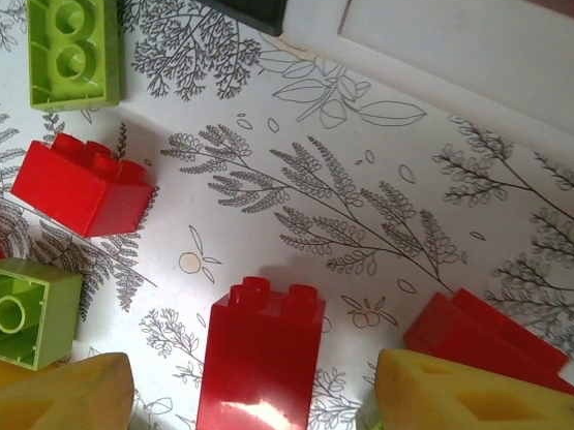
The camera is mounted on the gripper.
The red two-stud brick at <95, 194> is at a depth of 12.3 centimeters.
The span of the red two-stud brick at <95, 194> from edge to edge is 4.2 centimeters.
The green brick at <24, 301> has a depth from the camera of 14.2 centimeters.
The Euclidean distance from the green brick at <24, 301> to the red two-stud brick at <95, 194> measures 5.3 centimeters.
